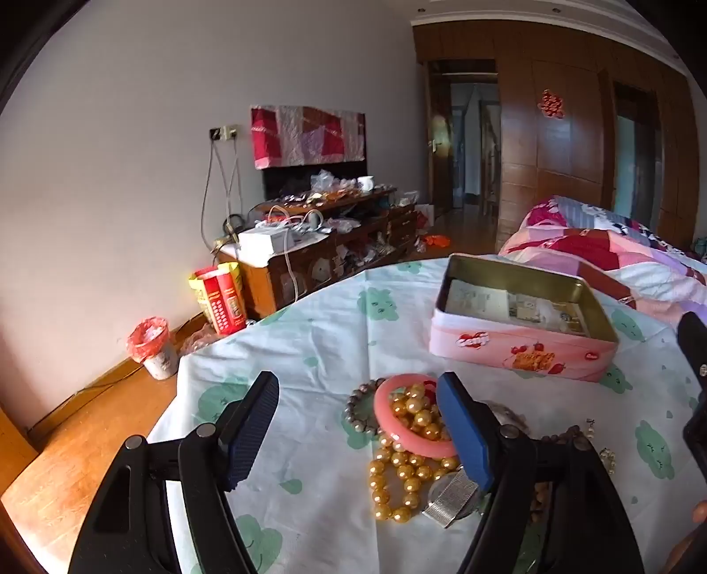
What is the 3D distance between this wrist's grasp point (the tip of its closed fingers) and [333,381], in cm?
10.8

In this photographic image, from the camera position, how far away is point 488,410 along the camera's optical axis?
0.081m

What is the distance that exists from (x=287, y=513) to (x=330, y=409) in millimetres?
93

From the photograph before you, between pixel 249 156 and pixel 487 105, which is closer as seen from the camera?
pixel 249 156

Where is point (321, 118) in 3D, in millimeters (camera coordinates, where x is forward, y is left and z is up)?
(1547, 241, 1283)

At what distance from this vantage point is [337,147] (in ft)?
5.080

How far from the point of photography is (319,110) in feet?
4.982

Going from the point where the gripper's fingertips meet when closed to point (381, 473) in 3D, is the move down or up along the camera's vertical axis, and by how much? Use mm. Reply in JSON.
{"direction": "down", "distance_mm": 71}

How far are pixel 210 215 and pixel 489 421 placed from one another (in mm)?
1489

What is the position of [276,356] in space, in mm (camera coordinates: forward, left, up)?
(264, 81, -52)

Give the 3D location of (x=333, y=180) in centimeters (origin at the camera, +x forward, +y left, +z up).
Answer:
(157.5, 14.4, 77.7)

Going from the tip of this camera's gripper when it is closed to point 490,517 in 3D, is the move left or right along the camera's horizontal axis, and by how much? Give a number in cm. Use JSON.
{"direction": "right", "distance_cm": 3.0}

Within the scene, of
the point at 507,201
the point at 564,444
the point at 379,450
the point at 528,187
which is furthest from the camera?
the point at 507,201

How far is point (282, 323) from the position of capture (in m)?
0.323

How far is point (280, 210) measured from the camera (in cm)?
134.4

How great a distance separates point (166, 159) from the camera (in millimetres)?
947

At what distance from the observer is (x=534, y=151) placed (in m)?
2.087

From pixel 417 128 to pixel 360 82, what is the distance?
0.986 m

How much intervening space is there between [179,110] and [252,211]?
0.755m

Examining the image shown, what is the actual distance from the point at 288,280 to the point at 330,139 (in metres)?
0.996

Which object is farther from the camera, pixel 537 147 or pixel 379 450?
pixel 537 147

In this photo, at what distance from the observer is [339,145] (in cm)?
155.6

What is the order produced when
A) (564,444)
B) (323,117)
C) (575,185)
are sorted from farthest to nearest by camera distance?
(575,185) > (323,117) > (564,444)

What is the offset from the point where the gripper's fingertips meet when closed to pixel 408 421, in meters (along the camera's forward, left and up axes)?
(0.034, -0.034, -0.041)

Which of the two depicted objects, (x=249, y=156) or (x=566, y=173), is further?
(x=566, y=173)

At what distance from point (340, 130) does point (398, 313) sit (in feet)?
5.529

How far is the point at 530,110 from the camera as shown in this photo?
1.853m
